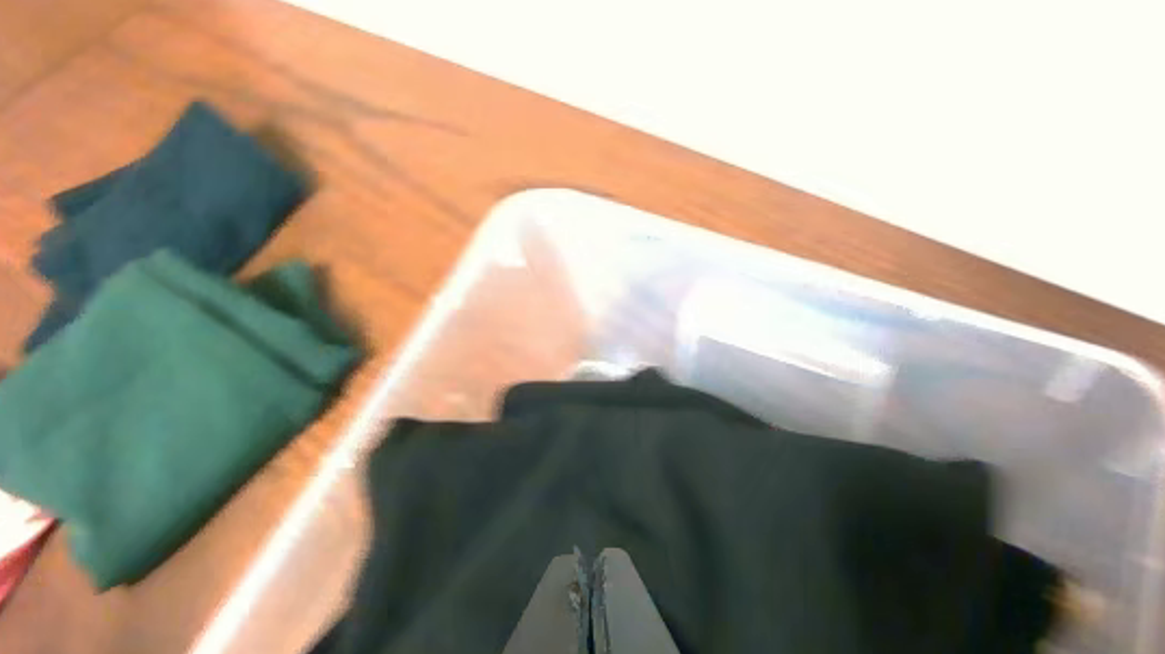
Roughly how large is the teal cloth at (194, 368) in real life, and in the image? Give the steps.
True size ≈ 20.5 cm
Edge pixels: (43, 506), (307, 265)
Size in the image = √((307 - 43)² + (506 - 265)²) = 357 px
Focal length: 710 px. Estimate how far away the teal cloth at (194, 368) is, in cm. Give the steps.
Distance = focal length × true size / size in the image = 710 × 20.5 / 357 = 40.8 cm
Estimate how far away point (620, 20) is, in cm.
46.0
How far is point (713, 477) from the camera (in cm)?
26.4
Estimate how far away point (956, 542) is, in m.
0.23
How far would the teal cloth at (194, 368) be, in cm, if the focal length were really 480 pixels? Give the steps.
Distance = focal length × true size / size in the image = 480 × 20.5 / 357 = 27.6 cm
